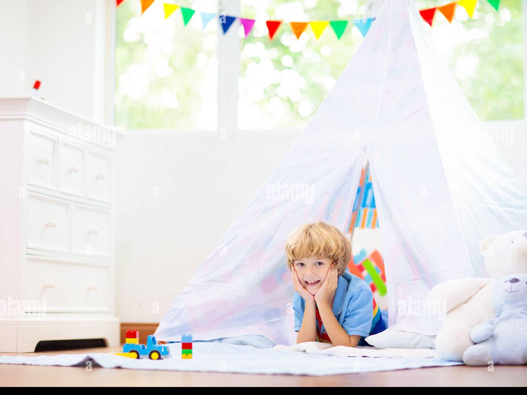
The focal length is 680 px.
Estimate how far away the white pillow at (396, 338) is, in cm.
210.5
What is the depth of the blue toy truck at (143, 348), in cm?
194.3
